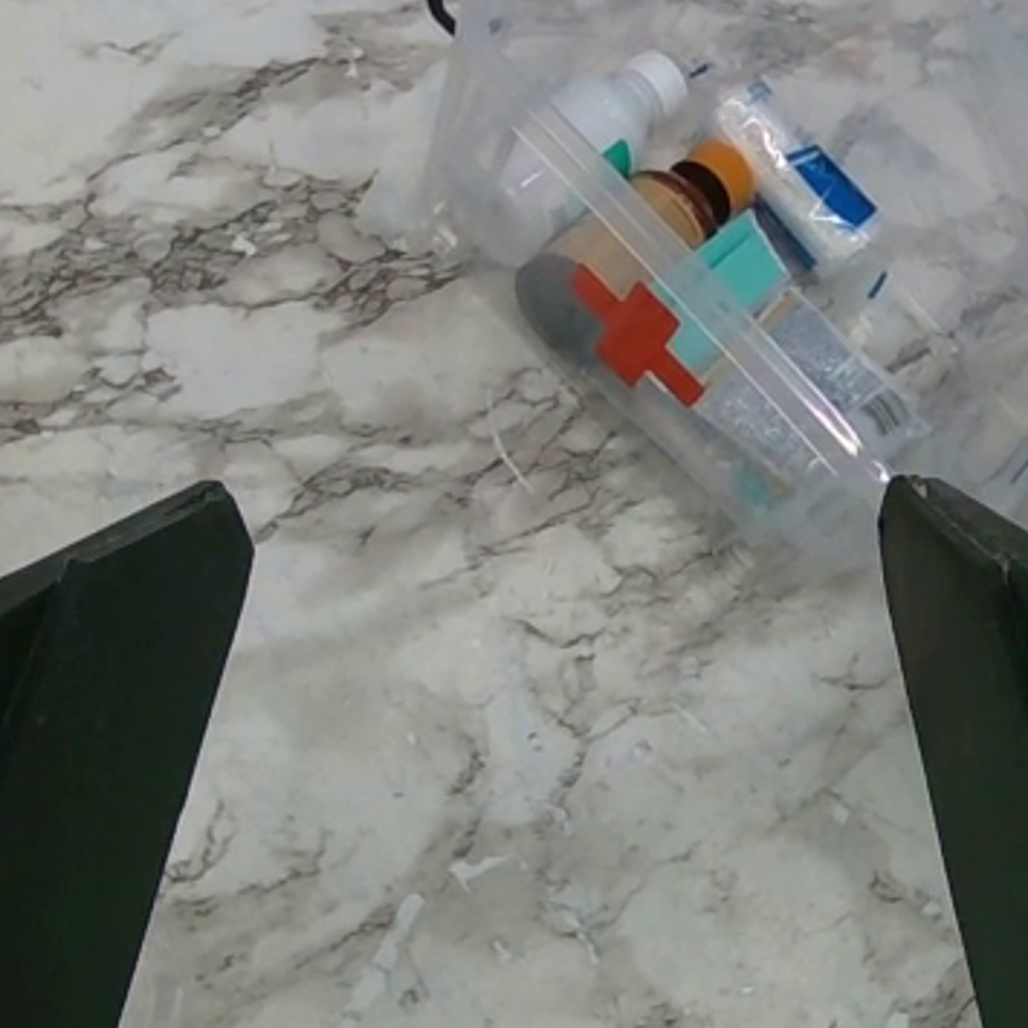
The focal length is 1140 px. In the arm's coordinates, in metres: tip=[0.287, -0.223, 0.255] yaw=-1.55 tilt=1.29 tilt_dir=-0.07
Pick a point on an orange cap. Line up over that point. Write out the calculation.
Orange cap: pixel (716, 157)
Going straight down, the gripper lands at: (358, 708)
Error right in the image: about 0.113 m
Error up in the image: about 0.201 m
Image right, in the arm's axes = (cos(yaw), sin(yaw)) = (cos(-1.55), sin(-1.55)) = (0.021, -1.000)
Image up, in the arm's axes = (-sin(yaw), cos(yaw)) = (1.000, 0.021)
Move = error right * image right + error up * image up = 0.113 * (0.021, -1.000) + 0.201 * (1.000, 0.021) = (0.203, -0.109) m
Goal = tip + move = (0.287, -0.223) + (0.203, -0.109) = (0.490, -0.332) m
Length of the move = sqrt(0.203^2 + (-0.109)^2) = 0.230 m
Lined up before the move (within 0.02 m)? 0.230 >= 0.02, so no
